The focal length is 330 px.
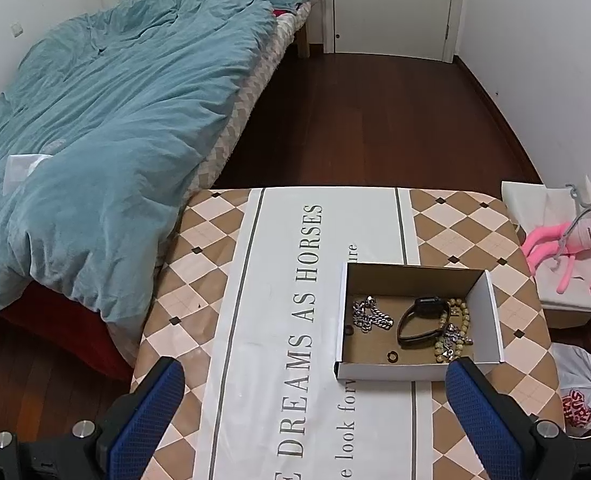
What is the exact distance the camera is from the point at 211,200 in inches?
21.85

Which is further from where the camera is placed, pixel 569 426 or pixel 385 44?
pixel 385 44

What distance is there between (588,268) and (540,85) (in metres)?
0.791

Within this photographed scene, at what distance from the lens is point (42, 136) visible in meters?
0.636

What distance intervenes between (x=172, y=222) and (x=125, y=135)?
6.45 inches

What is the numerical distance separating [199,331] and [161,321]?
6.0cm

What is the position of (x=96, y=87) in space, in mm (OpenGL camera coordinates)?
(-574, 447, -755)

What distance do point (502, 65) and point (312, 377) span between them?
1734 millimetres

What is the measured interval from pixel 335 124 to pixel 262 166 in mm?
425

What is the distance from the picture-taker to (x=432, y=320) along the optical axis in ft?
1.261

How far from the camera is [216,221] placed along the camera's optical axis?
523mm

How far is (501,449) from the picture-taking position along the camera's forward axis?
0.061m

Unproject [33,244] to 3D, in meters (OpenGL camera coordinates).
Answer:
(-0.345, 0.002, -0.334)

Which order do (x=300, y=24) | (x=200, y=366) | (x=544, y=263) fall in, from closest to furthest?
(x=200, y=366), (x=544, y=263), (x=300, y=24)

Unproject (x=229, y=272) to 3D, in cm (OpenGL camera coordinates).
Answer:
(-9.3, -4.5, -45.8)

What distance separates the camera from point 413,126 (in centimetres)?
142.8

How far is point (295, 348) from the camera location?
1.252ft

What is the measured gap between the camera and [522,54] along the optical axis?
104.8 centimetres

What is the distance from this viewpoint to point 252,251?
478 millimetres

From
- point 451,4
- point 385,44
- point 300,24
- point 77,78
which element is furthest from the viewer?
point 385,44

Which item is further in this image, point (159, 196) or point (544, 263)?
point (544, 263)

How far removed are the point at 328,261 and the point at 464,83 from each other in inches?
76.88

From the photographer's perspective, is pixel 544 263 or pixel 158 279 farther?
pixel 544 263
